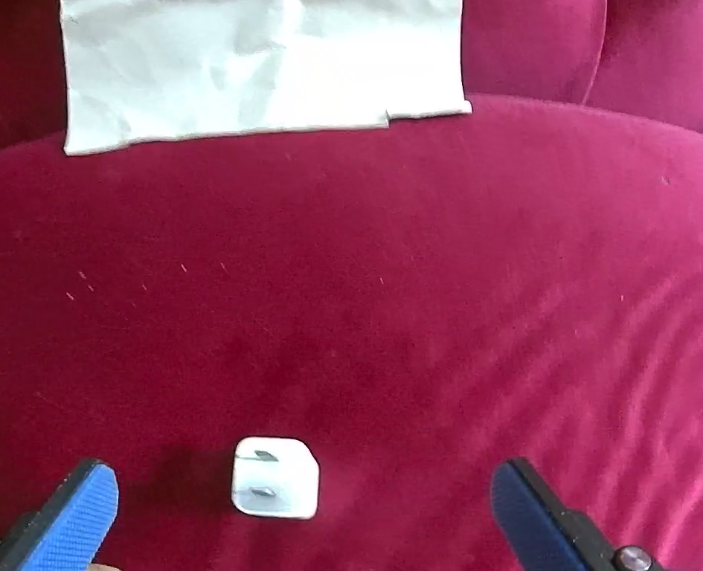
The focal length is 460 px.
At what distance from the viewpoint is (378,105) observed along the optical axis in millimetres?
304

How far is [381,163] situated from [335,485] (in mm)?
189

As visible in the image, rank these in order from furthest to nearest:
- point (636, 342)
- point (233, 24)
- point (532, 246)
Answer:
1. point (233, 24)
2. point (532, 246)
3. point (636, 342)

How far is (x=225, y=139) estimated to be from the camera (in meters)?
0.293

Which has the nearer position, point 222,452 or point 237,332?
point 222,452

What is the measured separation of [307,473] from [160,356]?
0.319 ft

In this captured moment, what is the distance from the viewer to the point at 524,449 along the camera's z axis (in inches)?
6.97

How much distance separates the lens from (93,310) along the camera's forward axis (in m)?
0.214

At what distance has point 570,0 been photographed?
0.286 metres

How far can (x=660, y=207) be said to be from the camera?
263mm

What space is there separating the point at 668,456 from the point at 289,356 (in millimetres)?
193

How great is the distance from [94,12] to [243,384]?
296mm

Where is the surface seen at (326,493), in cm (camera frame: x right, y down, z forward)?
(-0.9, 8.2, 16.8)

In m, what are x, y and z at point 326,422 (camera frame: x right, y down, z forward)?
(-0.010, 0.057, 0.185)

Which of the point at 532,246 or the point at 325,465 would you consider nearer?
the point at 325,465

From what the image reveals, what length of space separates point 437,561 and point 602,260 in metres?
0.183

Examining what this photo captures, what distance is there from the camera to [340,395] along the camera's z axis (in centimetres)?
19.1

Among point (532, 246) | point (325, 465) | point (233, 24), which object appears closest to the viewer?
point (325, 465)

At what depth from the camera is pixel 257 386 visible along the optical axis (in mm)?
193

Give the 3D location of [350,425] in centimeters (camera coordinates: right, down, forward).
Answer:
(0.0, 5.8, 18.4)

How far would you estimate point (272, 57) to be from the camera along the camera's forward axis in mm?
298

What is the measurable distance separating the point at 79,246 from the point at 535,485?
26.3cm

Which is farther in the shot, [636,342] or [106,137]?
[106,137]
